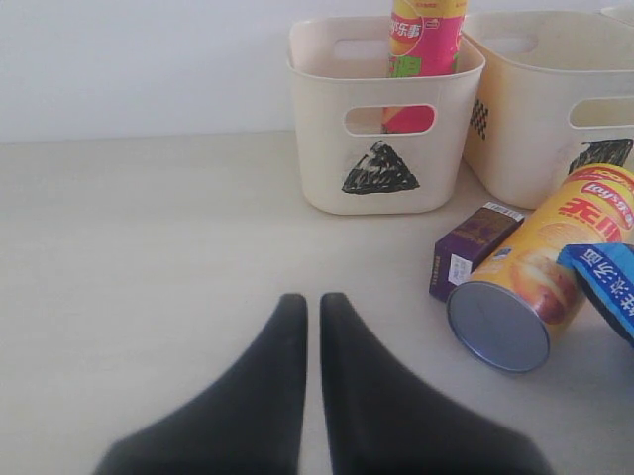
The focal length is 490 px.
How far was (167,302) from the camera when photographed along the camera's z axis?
0.40 m

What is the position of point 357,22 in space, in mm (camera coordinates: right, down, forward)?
(52, -239, 605)

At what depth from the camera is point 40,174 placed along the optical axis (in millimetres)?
590

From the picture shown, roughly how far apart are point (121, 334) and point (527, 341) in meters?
0.28

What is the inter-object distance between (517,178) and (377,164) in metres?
0.14

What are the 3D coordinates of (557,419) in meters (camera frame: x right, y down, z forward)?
(0.148, 0.125, 0.302)

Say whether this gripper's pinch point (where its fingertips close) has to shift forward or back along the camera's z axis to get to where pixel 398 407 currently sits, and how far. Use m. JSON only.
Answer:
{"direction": "back", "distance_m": 0.054}

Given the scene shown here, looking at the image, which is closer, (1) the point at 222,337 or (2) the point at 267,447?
(2) the point at 267,447

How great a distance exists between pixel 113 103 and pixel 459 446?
26.67 inches

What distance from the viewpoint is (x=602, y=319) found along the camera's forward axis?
370mm

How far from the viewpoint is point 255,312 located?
0.38 m

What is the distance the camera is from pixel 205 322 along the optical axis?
1.237 feet

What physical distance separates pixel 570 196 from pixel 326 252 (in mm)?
206

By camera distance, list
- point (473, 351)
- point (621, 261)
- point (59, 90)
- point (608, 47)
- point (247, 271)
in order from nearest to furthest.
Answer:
point (621, 261), point (473, 351), point (247, 271), point (608, 47), point (59, 90)

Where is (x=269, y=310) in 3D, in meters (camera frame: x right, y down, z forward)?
(-0.036, 0.075, 0.386)

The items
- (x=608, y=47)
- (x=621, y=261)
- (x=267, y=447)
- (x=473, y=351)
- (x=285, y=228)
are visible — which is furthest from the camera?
(x=608, y=47)

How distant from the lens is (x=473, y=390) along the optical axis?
321 millimetres

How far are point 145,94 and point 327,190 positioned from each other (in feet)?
1.04

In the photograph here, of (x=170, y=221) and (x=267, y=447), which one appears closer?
(x=267, y=447)

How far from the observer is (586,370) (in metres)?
0.33

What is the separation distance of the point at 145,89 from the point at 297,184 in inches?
9.96

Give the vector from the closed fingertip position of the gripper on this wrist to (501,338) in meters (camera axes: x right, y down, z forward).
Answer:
(0.121, 0.050, 0.204)

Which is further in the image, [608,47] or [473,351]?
[608,47]

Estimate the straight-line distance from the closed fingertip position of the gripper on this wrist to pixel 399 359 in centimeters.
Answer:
24.0

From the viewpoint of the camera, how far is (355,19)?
1.977 feet

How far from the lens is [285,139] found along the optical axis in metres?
0.66

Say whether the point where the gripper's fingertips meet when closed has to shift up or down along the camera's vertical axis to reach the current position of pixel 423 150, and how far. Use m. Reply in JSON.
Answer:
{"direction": "up", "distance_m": 0.091}
